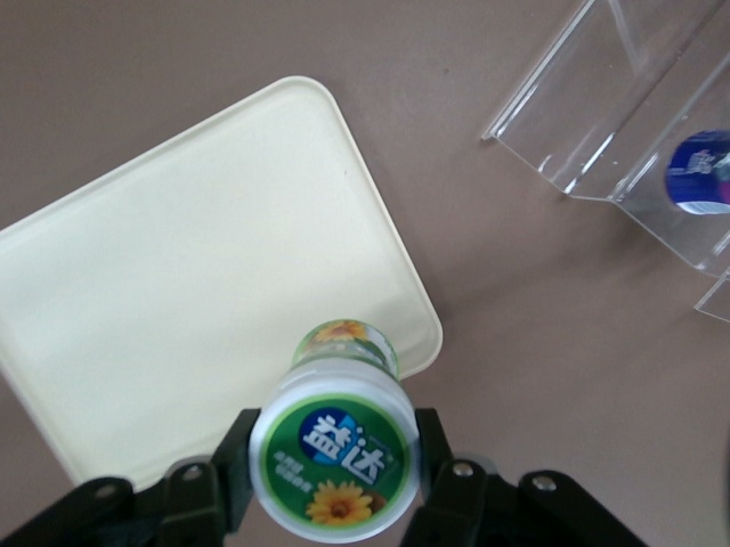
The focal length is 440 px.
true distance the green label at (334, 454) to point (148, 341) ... 32.2 centimetres
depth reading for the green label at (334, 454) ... 13.4 centimetres
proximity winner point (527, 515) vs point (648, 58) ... point (527, 515)
